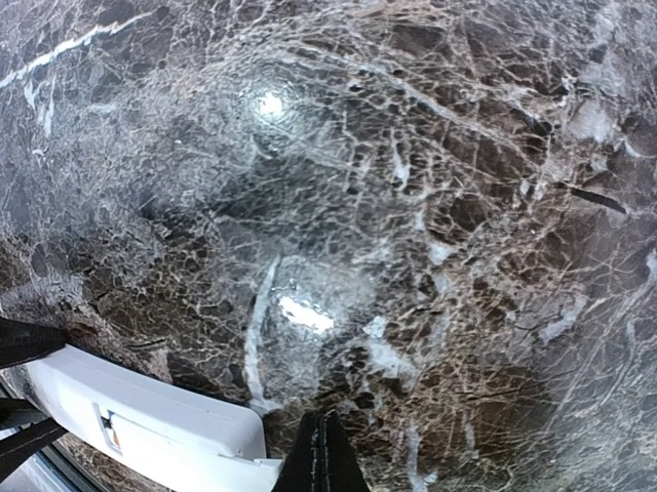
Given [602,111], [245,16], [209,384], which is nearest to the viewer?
[602,111]

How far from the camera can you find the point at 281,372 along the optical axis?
97 mm

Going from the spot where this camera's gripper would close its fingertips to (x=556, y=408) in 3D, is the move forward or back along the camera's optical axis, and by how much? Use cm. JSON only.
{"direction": "back", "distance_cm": 1.8}

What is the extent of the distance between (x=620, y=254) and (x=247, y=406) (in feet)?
0.381

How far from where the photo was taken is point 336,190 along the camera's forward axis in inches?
3.34

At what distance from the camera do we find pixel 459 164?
0.075 m

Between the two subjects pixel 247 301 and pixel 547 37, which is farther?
pixel 247 301

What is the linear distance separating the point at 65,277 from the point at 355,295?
0.404ft

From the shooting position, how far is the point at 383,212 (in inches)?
3.24

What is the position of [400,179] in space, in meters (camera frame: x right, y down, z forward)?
(0.019, -0.016, 0.080)

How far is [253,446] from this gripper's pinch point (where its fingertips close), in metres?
0.021

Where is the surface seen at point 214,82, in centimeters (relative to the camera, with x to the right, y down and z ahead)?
(-3.0, -4.7, 9.0)

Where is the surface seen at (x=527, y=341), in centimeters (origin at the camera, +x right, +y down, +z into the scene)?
(5.3, 2.4, 7.6)

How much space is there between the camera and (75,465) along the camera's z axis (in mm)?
158

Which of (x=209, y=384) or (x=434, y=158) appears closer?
(x=434, y=158)

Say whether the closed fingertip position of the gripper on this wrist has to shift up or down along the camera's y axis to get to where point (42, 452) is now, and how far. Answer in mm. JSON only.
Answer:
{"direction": "down", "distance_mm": 103}

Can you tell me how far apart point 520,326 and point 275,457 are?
0.087 m

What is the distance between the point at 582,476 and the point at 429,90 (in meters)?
0.125

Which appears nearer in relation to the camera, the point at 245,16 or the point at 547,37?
the point at 547,37

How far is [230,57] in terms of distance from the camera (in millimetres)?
88

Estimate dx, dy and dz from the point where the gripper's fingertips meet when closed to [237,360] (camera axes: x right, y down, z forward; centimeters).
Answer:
(-2.5, -1.7, 0.8)

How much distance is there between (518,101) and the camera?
2.70 inches

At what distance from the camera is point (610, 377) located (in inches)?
2.73

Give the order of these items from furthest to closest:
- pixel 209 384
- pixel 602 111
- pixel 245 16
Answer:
pixel 209 384 > pixel 245 16 > pixel 602 111

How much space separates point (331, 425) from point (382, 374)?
1.9 centimetres

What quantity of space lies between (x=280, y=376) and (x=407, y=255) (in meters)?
0.051

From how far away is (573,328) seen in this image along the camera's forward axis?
0.072m
